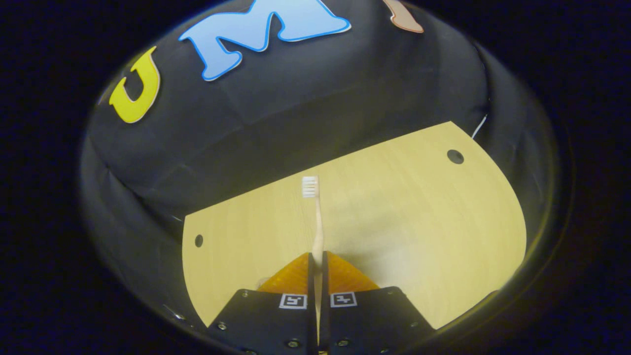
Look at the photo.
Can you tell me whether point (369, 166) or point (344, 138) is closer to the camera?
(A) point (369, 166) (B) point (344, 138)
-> A
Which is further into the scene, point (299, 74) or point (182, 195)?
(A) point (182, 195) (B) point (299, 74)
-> A
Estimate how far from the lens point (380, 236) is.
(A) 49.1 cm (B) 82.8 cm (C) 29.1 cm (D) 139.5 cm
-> C
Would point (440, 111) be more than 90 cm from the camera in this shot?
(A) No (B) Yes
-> A
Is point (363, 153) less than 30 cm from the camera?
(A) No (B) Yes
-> A
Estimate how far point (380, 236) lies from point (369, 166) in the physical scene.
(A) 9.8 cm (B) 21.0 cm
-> B
